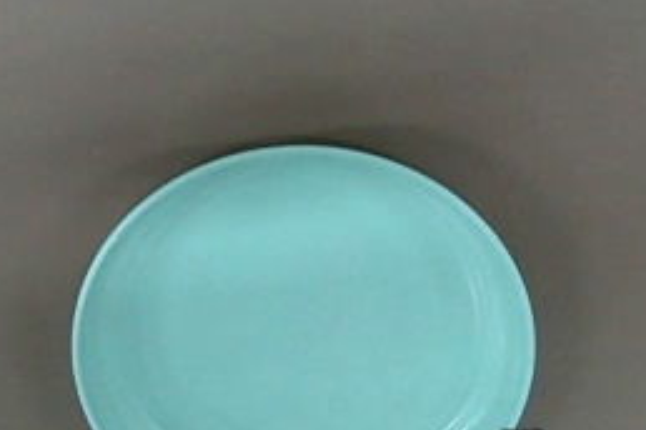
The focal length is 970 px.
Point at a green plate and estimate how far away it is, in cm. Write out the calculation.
Pixel: (304, 326)
Edge pixels: (73, 346), (534, 346)
Span in pixels = 534 − 73 = 461 px
Actual span ≈ 19.5 cm
Depth = focal length × actual span ÷ span in pixels = 970 × 19.5 ÷ 461 = 41.0 cm
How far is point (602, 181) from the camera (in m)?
0.416
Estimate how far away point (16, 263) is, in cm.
43.0
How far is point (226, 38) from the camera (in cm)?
39.9
